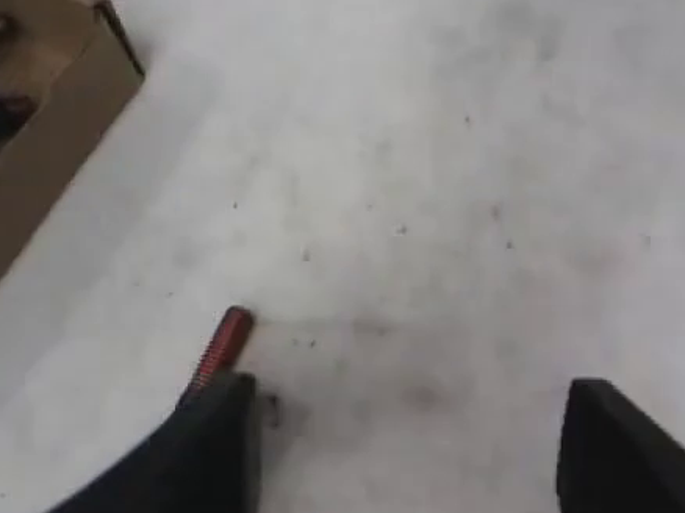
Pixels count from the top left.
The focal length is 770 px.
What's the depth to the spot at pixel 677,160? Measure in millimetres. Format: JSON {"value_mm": 246}
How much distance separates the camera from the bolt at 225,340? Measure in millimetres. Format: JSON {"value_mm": 236}
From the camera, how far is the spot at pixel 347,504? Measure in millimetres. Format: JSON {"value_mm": 222}
